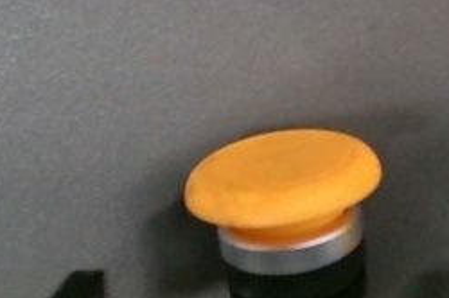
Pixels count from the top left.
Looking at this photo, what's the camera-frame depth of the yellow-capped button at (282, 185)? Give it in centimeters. 13 cm
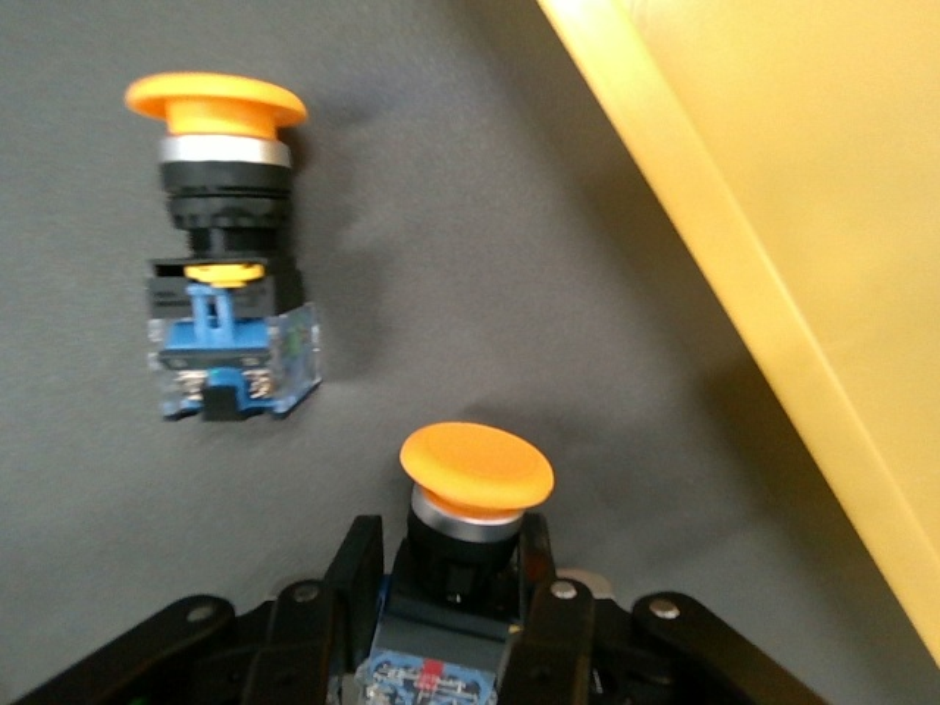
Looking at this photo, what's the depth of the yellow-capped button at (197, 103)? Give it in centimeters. 12 cm
